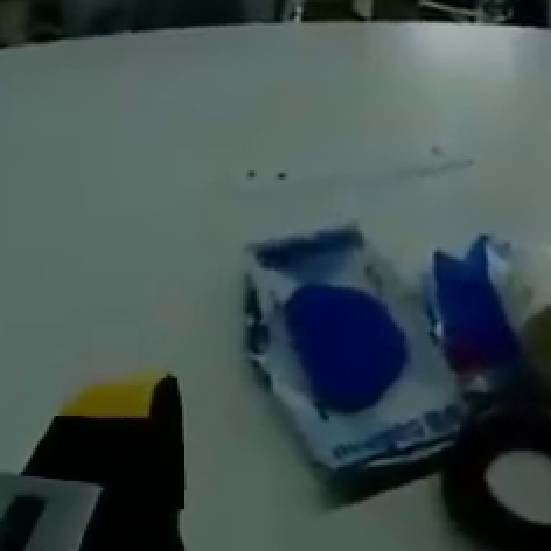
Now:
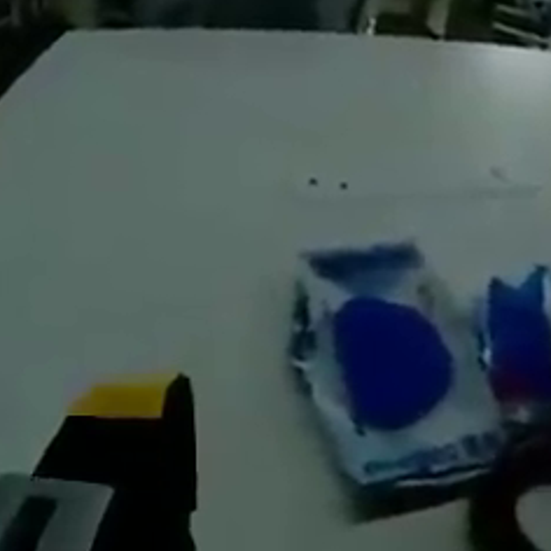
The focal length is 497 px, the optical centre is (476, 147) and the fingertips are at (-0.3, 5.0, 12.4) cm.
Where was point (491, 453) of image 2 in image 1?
[455, 425]
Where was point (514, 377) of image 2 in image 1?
[468, 347]
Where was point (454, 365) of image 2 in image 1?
[407, 342]
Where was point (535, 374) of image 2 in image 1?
[488, 343]
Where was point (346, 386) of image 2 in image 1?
[305, 373]
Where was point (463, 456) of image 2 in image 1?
[427, 431]
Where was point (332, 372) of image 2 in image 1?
[289, 361]
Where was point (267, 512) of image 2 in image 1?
[245, 507]
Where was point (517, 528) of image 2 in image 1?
[490, 495]
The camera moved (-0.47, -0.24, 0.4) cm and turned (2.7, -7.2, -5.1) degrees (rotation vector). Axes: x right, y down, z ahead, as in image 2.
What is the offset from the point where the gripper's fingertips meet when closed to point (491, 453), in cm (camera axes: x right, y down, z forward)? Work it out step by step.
Same point in image 1: (455, 425)
Lens distortion: too large to triangulate
Depth by eye ≈ 27.0 cm
Right of the camera ≈ 0.9 cm
Down from the camera ≈ 19.2 cm
Offset = (right, down, depth) - fingertips = (0.9, 19.2, 27.0) - (-0.3, 5.0, 12.4) = (1.2, 14.2, 14.6) cm
Would the fingertips close on that exact spot? no
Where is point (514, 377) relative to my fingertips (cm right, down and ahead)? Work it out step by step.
Same point in image 1: (468, 347)
Lens distortion: too large to triangulate
Depth by eye ≈ 32.9 cm
Right of the camera ≈ 2.7 cm
Down from the camera ≈ 16.5 cm
Offset = (right, down, depth) - fingertips = (2.7, 16.5, 32.9) - (-0.3, 5.0, 12.4) = (3.0, 11.5, 20.5) cm
Would the fingertips close on that exact spot? no
